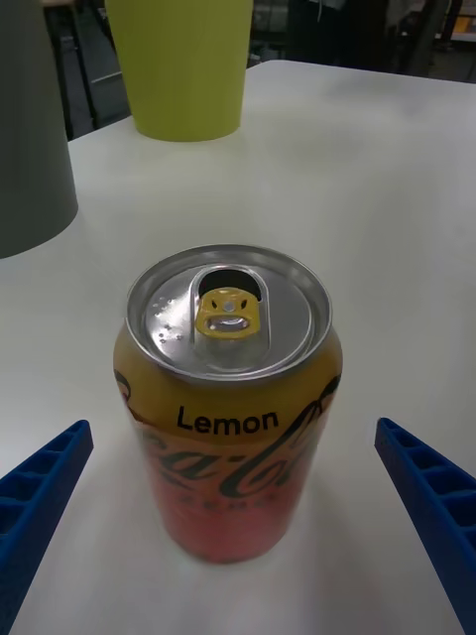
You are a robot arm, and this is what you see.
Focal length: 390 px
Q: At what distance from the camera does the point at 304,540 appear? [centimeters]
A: 18.0 cm
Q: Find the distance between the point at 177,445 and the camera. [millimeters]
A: 101 mm
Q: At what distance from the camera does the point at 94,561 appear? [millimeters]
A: 171 mm
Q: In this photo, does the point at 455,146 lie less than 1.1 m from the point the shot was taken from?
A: yes
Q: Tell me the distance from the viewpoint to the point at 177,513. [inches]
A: 5.6 in
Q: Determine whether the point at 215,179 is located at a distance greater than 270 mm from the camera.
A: yes
